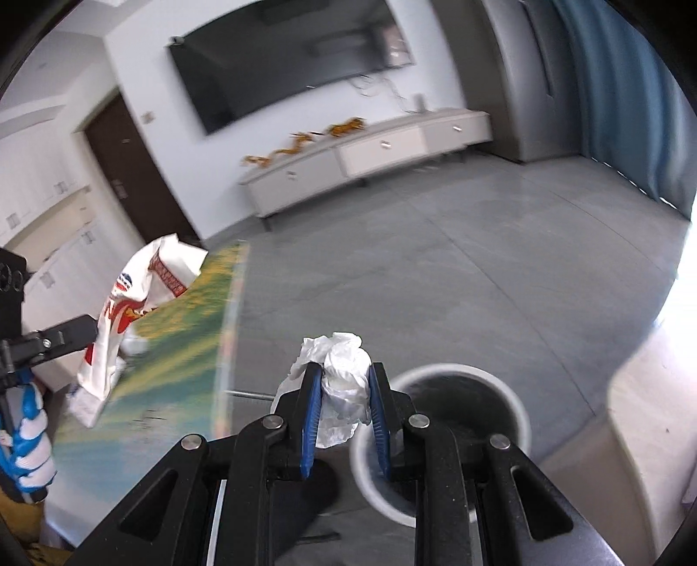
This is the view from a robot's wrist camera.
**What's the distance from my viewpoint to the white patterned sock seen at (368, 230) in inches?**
I can't spot any white patterned sock.

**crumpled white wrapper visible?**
yes

